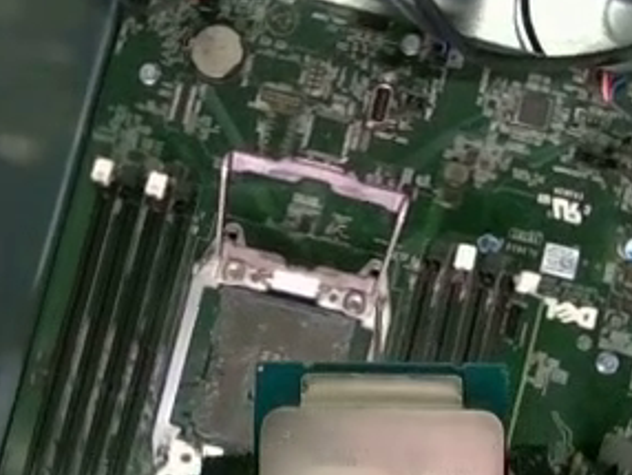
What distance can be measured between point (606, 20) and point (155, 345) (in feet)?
0.711

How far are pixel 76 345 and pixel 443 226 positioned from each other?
14.5cm

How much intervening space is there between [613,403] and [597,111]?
109mm

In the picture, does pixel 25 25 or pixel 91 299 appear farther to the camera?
pixel 91 299

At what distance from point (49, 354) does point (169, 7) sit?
13.9cm

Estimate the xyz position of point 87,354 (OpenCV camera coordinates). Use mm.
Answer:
(-85, 43, 333)

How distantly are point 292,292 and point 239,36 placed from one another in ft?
0.325

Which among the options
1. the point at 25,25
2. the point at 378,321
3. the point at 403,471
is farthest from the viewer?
the point at 378,321

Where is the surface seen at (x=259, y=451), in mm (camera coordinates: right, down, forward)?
(-10, 37, 156)

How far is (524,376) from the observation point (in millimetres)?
332

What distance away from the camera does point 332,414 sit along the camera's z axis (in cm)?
15.5

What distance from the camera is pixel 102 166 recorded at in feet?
1.037

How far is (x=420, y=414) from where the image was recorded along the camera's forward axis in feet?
0.508

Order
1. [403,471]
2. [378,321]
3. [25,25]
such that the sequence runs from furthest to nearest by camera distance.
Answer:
[378,321]
[25,25]
[403,471]

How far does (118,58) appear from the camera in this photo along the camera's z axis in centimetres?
33.4

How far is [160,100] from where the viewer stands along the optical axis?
33.4cm

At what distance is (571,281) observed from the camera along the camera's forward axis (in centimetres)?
33.2

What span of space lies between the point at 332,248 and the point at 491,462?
0.184 meters

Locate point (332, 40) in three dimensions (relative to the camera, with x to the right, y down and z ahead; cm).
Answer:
(0.6, -7.6, 33.2)

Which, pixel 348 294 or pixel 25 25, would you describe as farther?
pixel 348 294

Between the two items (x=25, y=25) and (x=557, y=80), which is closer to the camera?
(x=25, y=25)

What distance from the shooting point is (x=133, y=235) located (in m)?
0.334

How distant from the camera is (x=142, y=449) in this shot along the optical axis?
337 millimetres
